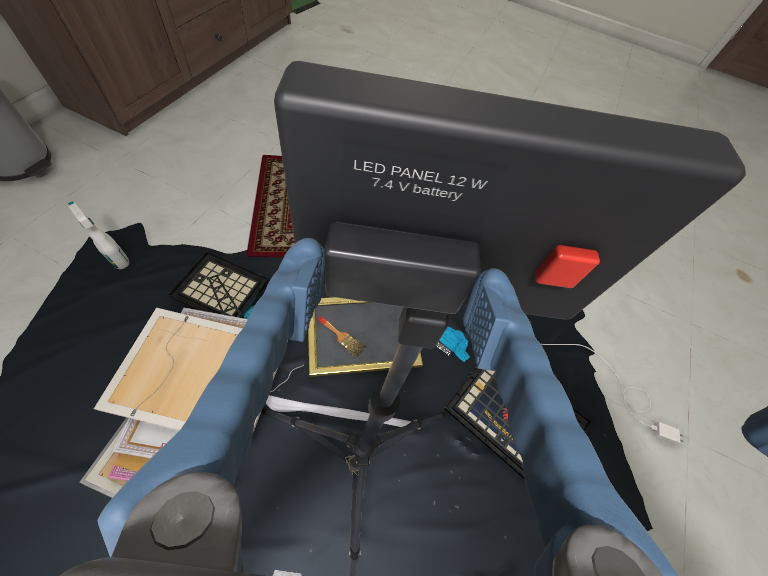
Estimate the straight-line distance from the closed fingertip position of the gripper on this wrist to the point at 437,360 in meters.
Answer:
1.229

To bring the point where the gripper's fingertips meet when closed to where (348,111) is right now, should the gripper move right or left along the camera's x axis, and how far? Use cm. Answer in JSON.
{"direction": "left", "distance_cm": 1.8}

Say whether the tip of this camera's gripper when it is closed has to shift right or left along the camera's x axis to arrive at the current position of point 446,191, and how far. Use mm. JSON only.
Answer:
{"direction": "right", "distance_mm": 19}

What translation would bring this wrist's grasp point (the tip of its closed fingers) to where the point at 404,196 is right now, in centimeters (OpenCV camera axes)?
(0.2, -3.7, -2.4)

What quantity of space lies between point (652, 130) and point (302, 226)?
0.477ft

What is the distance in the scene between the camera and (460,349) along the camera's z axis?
1375mm

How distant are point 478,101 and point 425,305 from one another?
9.5cm

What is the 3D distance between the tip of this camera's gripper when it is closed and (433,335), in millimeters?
98

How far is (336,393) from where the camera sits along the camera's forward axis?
125.8cm

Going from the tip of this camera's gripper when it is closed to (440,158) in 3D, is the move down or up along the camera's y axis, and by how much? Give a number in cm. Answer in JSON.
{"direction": "up", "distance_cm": 4.6}

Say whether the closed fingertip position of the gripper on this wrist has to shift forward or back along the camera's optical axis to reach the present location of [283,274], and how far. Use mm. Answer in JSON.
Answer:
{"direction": "back", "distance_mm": 30}

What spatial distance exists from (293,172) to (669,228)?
157mm

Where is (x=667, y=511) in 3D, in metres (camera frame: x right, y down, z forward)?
(0.908, 0.716, 1.190)

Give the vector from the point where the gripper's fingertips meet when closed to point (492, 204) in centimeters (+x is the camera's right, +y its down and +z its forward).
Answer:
(3.8, -3.4, -2.4)

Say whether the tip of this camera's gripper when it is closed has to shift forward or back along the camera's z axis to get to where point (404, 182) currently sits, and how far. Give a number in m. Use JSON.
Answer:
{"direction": "back", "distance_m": 0.030}

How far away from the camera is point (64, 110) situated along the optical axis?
180.1 centimetres

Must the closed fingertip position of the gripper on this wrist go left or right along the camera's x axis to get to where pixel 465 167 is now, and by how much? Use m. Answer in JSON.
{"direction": "right", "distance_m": 0.024}

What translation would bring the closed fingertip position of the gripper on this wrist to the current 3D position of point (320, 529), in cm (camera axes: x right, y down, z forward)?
(-18.7, 68.9, 88.2)

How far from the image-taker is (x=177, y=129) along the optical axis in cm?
182.4

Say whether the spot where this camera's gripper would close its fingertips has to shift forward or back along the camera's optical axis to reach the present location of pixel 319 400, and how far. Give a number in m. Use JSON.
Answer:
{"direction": "forward", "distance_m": 1.065}
